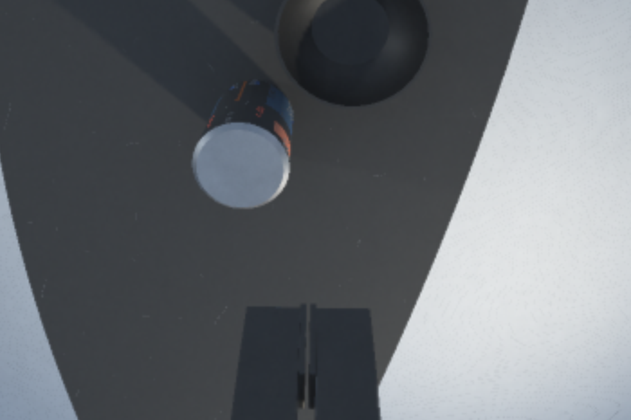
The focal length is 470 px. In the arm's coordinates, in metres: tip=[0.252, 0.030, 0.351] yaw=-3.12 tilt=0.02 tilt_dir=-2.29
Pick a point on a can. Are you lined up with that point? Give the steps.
Can: at (246, 146)
Where the gripper would land: (309, 35)
Gap right in the image ~ -0.044 m
Gap up in the image ~ -0.060 m
Image right, in the arm's axes = (cos(yaw), sin(yaw)) = (cos(-3.12), sin(-3.12)) = (-1.000, -0.022)
Image up, in the arm's axes = (-sin(yaw), cos(yaw)) = (0.022, -1.000)
Move = gap right * image right + gap up * image up = -0.044 * (-1.000, -0.022) + (-0.060) * (0.022, -1.000) = (0.043, 0.061) m
Goal = tip + move = (0.252, 0.030) + (0.043, 0.061) = (0.295, 0.091) m
Distance to move = sqrt(0.043**2 + 0.061**2) = 0.075 m
Lined up (within 0.02 m)? 0.075 >= 0.02, so no
